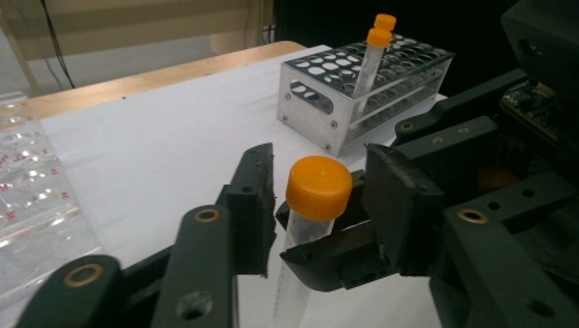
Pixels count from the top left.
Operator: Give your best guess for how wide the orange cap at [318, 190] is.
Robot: 1.8 cm.
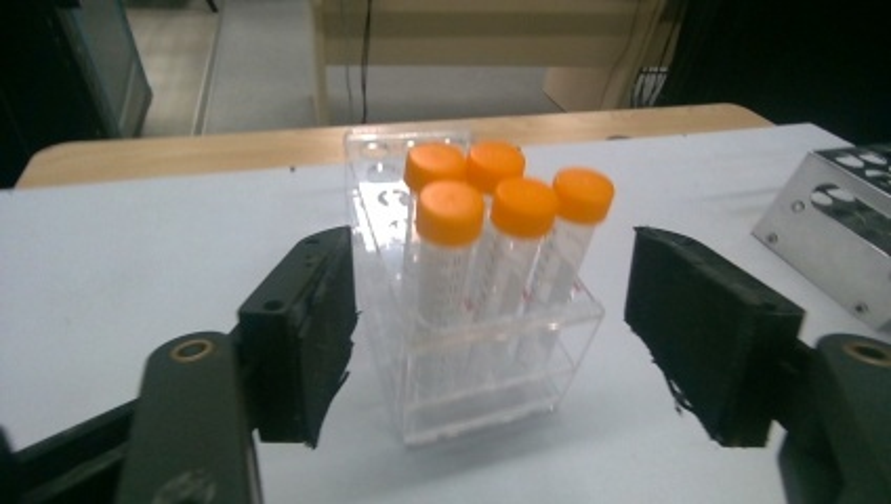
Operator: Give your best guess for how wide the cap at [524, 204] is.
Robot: 2.0 cm.
